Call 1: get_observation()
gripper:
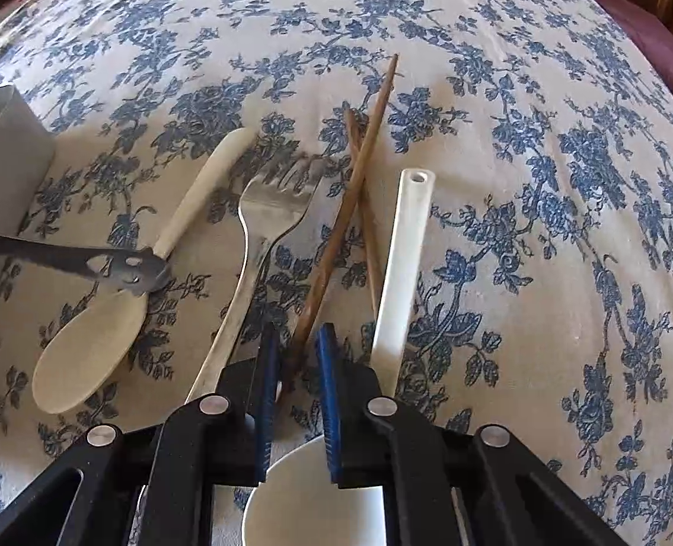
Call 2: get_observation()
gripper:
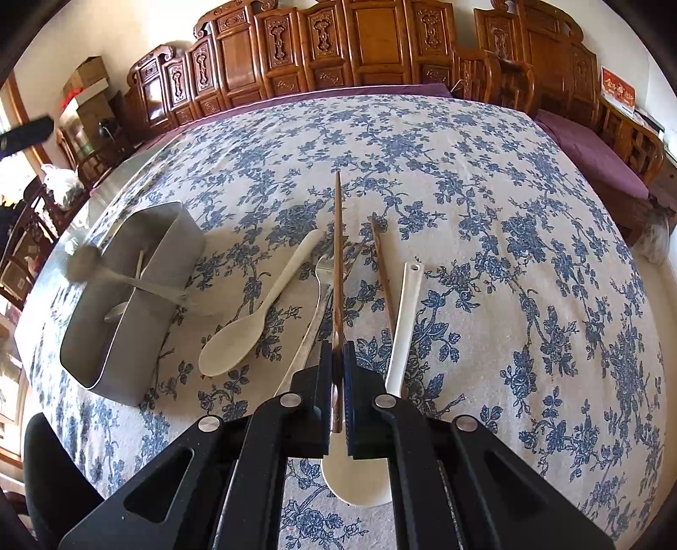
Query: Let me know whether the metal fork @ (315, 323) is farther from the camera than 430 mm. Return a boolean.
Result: False
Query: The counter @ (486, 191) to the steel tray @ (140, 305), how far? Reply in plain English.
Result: The real-world distance between the counter @ (486, 191) and the steel tray @ (140, 305) is approximately 364 mm.
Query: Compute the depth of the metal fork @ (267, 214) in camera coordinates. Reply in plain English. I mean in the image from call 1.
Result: The metal fork @ (267, 214) sits 138 mm from the camera.
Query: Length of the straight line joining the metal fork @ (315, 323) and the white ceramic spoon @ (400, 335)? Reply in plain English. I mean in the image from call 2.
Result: distance from the metal fork @ (315, 323) to the white ceramic spoon @ (400, 335) is roughly 61 mm
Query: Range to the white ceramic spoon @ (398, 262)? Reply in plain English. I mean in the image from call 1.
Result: The estimated depth of the white ceramic spoon @ (398, 262) from the camera is 129 mm.
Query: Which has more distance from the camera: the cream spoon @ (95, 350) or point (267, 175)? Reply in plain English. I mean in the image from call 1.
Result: Of the pair point (267, 175) and the cream spoon @ (95, 350), the one farther out is point (267, 175).
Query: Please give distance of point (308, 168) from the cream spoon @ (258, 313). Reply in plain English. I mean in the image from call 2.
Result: As the crow flies, point (308, 168) to the cream spoon @ (258, 313) is 208 mm.
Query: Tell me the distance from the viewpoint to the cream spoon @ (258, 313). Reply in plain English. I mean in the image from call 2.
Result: The cream spoon @ (258, 313) sits 197 mm from the camera.
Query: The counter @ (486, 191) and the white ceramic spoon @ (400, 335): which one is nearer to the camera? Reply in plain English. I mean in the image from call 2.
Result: In the depth comparison of the counter @ (486, 191) and the white ceramic spoon @ (400, 335), the closer one is the white ceramic spoon.
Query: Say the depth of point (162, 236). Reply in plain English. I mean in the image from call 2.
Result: From the lens, point (162, 236) is about 282 mm away.
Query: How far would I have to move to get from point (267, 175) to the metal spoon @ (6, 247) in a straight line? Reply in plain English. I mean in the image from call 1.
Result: A straight line from point (267, 175) to the metal spoon @ (6, 247) would be 142 mm long.
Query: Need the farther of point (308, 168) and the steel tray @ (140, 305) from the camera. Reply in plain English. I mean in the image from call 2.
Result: Out of point (308, 168) and the steel tray @ (140, 305), the one further from the camera is point (308, 168).
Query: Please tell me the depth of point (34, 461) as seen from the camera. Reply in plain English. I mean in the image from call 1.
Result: Point (34, 461) has a depth from the camera of 103 mm.
